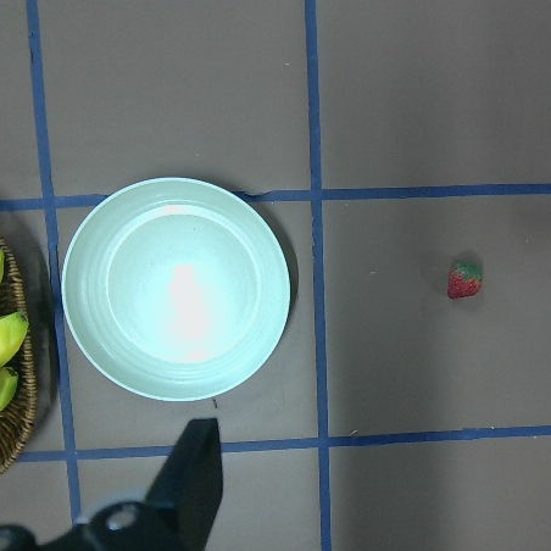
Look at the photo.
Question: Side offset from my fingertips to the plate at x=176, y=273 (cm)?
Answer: That's 18 centimetres left.

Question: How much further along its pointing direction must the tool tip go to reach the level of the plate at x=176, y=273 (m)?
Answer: Looks like 0.35 metres.

